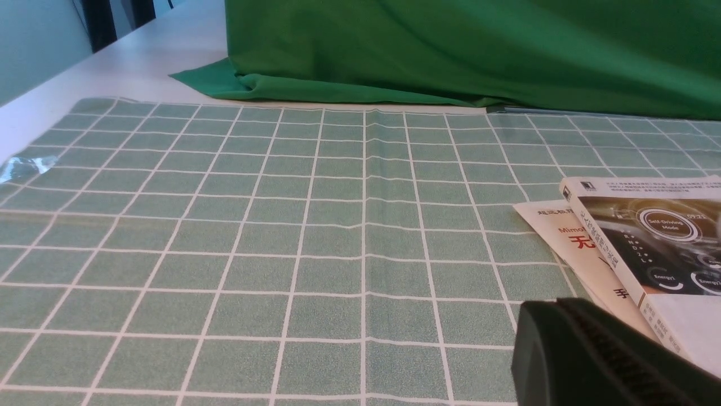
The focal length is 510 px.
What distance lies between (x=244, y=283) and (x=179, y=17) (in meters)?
0.647

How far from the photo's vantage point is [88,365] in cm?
27.3

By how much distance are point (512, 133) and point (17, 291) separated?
1.465 ft

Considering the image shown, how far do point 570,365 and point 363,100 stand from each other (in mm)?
534

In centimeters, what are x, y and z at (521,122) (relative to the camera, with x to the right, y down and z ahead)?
(17.1, -9.4, 55.2)

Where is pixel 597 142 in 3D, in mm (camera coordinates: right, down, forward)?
(240, -69, 524)

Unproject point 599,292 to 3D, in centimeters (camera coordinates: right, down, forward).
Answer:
(15.3, 5.4, 33.0)

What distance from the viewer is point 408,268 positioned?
1.150 ft

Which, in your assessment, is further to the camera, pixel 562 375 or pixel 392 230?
pixel 392 230

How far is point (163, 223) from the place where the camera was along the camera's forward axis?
0.378m

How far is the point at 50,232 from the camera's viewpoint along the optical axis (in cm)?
36.3

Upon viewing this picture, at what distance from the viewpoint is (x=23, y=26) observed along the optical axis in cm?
100.1

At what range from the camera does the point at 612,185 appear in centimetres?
38.4

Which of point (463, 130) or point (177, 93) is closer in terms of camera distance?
point (463, 130)

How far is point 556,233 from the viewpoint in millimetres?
381

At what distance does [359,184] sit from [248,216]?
10.0 centimetres

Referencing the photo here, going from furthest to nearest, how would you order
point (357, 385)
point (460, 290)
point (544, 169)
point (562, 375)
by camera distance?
1. point (544, 169)
2. point (460, 290)
3. point (357, 385)
4. point (562, 375)

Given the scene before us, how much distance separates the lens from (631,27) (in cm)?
56.7

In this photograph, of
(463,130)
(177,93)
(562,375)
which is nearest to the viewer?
(562,375)

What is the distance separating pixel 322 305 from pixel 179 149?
9.55 inches

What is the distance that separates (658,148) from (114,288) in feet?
1.685

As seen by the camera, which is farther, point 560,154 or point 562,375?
point 560,154

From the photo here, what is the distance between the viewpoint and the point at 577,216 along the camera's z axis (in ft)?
1.226
